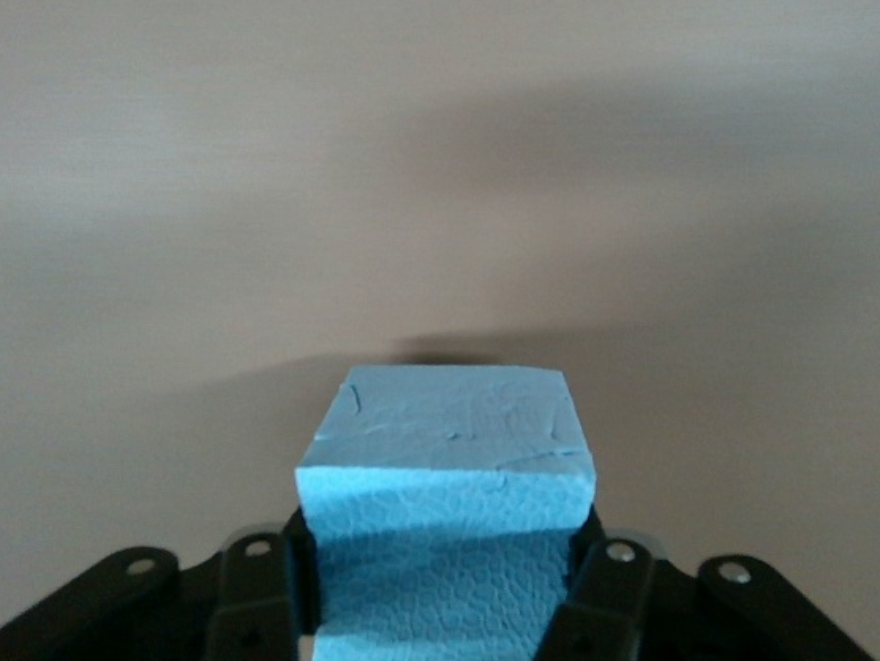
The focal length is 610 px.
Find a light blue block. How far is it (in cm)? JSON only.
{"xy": [446, 478], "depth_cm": 12.3}
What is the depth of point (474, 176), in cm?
17.5
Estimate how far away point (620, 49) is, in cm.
17.1
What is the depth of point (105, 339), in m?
0.176
